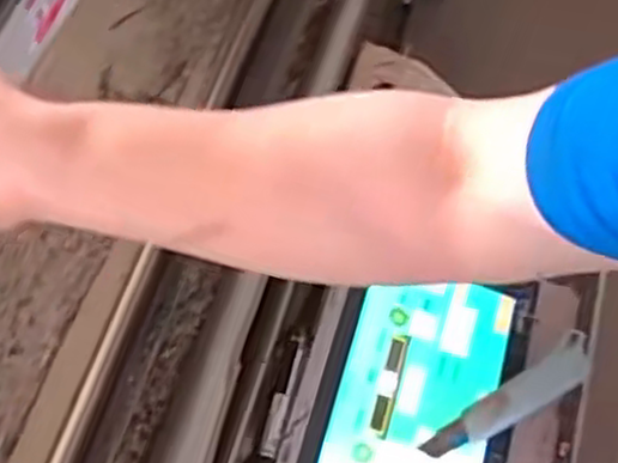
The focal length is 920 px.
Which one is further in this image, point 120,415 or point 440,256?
point 120,415

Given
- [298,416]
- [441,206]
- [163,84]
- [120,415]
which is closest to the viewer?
[441,206]

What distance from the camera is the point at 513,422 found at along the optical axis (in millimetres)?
740

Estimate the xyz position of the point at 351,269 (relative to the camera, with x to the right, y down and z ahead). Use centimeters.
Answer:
(2.3, 2.0, 49.1)

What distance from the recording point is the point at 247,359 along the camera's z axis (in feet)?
2.492

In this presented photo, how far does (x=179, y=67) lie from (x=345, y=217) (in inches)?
38.04

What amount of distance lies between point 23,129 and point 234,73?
88.5 cm

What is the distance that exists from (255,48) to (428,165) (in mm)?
965

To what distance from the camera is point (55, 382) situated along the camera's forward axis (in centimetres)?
116.7

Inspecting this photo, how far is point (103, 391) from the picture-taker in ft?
3.688

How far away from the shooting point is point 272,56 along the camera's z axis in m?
1.398

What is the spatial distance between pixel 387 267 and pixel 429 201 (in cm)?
4.9

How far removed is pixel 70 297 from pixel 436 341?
612 mm

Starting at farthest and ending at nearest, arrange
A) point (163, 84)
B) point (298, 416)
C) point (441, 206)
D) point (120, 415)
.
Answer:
point (163, 84) > point (120, 415) > point (298, 416) > point (441, 206)

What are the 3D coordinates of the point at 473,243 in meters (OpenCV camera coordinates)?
(0.084, 0.006, 0.465)

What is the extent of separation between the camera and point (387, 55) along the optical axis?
34.25 inches

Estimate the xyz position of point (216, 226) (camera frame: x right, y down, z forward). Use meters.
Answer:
(-0.048, -0.003, 0.481)

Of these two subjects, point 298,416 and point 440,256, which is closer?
point 440,256

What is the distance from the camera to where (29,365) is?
1186 millimetres

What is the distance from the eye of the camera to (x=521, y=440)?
0.744m

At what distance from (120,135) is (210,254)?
7.9 centimetres

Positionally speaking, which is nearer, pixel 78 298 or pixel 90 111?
pixel 90 111

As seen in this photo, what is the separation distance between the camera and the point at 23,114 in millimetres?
493
